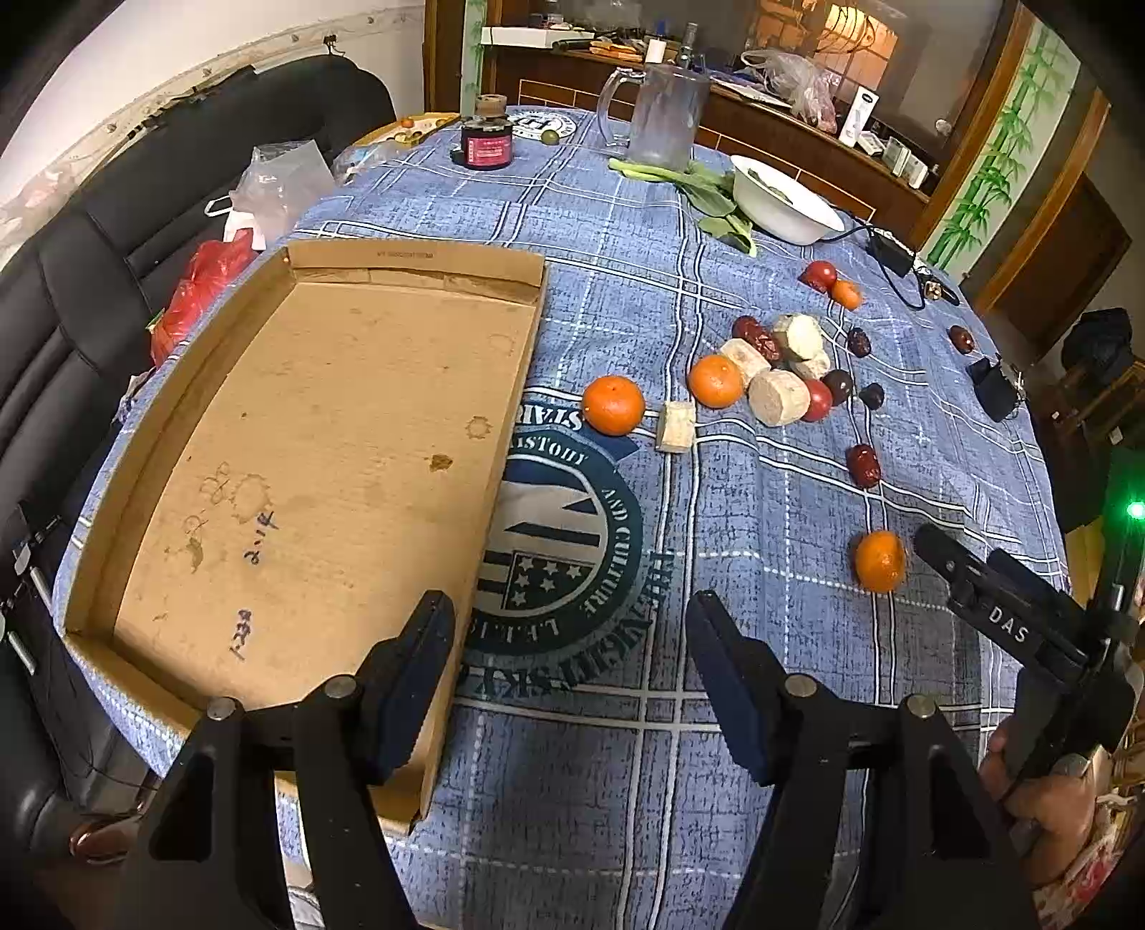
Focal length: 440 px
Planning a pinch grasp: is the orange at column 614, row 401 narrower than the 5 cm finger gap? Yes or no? Yes.
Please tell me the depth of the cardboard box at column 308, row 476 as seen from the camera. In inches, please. 7.7 in.
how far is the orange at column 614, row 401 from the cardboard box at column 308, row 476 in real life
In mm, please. Just about 163 mm.
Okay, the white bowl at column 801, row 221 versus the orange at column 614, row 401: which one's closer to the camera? The orange sits closer.
